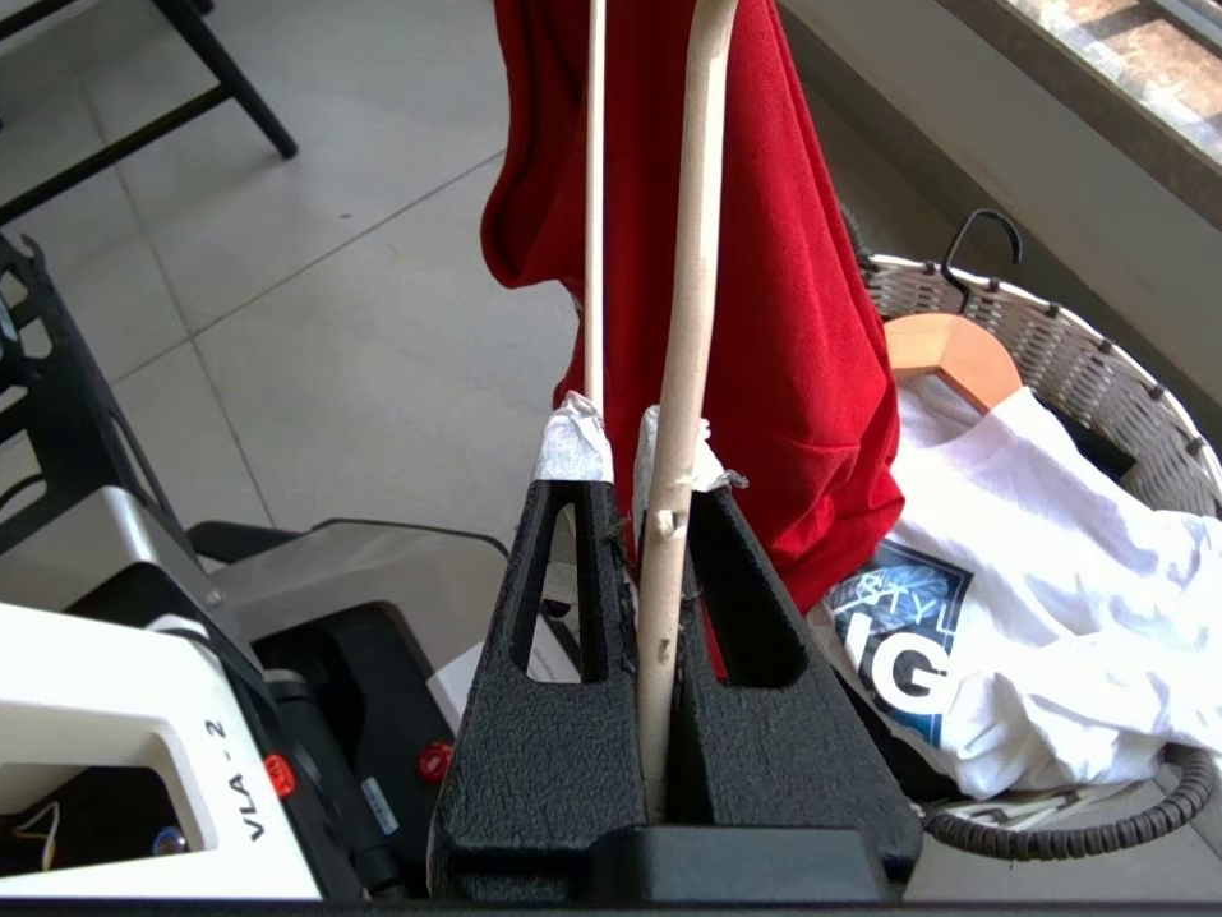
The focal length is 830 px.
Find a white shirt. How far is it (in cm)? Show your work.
Position in the image: (1110, 575)
Edge pixels: (928, 759), (1128, 492)
Span in pixels = √((1128 − 928)² + (759 − 492)²) = 334 px
Actual span ≈ 18.8 cm
Depth = focal length × actual span / span in pixels = 830 × 18.8 / 334 = 46.7 cm
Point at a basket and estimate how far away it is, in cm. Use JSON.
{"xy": [1071, 349], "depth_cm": 53.2}
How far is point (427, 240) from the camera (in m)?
1.078
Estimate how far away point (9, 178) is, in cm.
127.7
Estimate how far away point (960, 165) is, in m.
0.882
